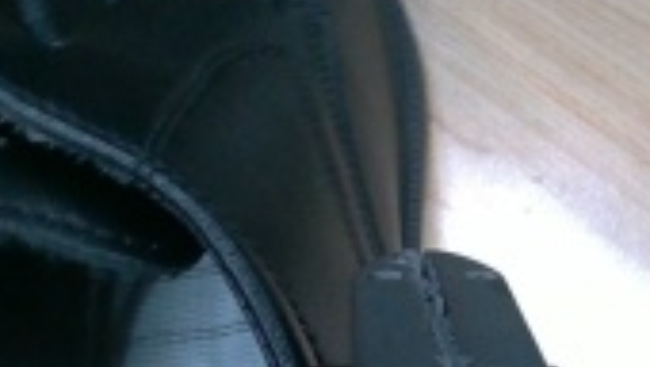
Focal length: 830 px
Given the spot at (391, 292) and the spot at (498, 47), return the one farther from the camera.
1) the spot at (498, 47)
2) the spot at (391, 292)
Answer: 1)
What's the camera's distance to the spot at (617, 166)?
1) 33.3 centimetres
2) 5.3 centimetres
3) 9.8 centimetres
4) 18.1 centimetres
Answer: 4)
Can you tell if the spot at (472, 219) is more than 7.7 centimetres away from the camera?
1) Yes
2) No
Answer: 1)
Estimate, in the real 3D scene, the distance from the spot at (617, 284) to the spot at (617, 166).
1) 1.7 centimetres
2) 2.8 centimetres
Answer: 2)
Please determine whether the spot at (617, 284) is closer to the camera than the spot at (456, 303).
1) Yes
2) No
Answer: 2)
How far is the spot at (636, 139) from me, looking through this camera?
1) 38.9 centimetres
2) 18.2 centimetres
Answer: 2)
